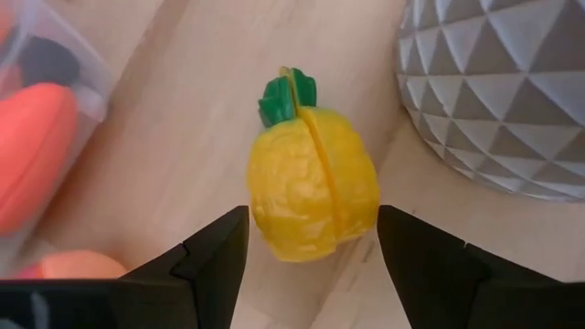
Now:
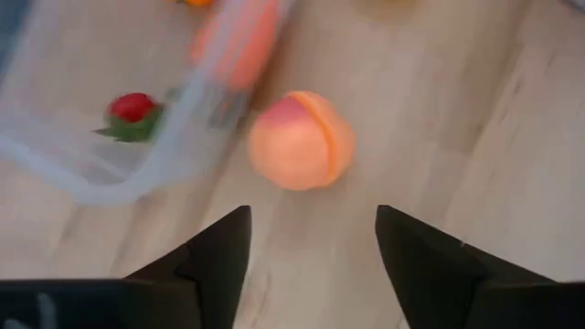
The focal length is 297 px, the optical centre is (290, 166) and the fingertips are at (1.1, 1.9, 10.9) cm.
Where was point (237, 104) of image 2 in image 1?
[13, 241]
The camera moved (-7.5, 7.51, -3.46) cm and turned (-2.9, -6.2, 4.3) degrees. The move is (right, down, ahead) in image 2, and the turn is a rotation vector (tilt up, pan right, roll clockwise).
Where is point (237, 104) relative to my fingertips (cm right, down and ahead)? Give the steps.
Same point in image 1: (13, 241)
Lens distortion: small
Corrected for the turn = (13, 241) rotated by (2.9, 6.2, -4.3) degrees = (76, 237)
Parallax in x = 76 − 237 = -161 px
Pixels from centre = 76 − 290 = -214 px
Depth = (focal length × move right − pixels from centre × move ahead) / parallax = (297 × (-7.5) − (-214) × (-3.46)) / (-161) = (-2227.5 − 740.44) / (-161) = -2967.94 / (-161) = 18.4 cm
Right of the camera = (x − centre x) × depth / focal length = (237 − 290) × 18.4 / 297 = -3.3 cm
Down from the camera = (y − centre y) × depth / focal length = (104 − 166) × 18.4 / 297 = -3.8 cm
From the fingertips = (right, down, depth) − fingertips = (-3.3, -3.8, 18.4) − (1.1, 1.9, 10.9) = (-4.4, -5.7, 7.5) cm
If I closed now, would that point be between the fingertips? no
